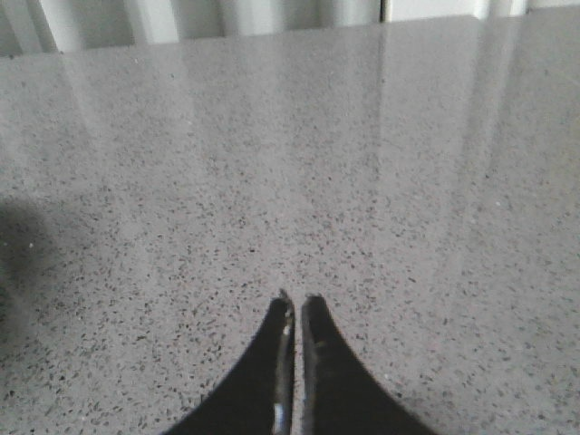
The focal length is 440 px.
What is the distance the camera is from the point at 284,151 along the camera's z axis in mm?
345

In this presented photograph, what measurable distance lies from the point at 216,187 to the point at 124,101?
0.641ft

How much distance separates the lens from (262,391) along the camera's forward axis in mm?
74

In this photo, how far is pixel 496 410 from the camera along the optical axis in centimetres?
17.4

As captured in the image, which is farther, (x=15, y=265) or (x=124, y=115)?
(x=124, y=115)

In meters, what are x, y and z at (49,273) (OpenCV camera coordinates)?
(-0.138, 0.037, 0.253)

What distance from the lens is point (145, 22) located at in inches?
23.52

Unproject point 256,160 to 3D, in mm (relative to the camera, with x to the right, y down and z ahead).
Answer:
(-28, -36, 337)

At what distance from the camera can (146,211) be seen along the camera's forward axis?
29.4 centimetres

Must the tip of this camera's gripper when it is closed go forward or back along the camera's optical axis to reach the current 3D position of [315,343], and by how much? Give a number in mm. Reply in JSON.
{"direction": "back", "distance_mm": 28}

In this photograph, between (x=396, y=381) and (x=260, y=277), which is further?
(x=260, y=277)

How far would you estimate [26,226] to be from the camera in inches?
11.42

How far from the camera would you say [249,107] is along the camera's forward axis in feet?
1.358

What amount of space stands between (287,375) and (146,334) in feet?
0.492

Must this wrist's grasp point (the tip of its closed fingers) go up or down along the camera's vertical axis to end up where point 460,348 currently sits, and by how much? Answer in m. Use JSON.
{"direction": "down", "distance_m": 0.030}

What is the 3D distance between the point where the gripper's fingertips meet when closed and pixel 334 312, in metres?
0.103

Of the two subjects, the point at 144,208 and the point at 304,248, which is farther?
the point at 144,208

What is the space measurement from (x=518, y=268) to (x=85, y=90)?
0.444 m

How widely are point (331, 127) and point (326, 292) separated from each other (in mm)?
183

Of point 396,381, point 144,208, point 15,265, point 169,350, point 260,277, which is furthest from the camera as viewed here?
point 144,208

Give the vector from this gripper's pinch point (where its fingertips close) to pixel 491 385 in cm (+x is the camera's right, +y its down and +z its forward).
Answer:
(8.0, 4.0, 6.4)

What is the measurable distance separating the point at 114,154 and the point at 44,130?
0.095 meters

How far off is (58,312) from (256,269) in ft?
0.337

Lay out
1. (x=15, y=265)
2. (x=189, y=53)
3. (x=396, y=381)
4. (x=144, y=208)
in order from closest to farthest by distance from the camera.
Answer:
(x=396, y=381), (x=15, y=265), (x=144, y=208), (x=189, y=53)

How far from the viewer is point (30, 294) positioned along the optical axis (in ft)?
0.791

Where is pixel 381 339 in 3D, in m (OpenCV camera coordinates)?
(0.040, 0.060, 0.202)

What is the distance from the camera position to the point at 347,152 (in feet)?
1.107
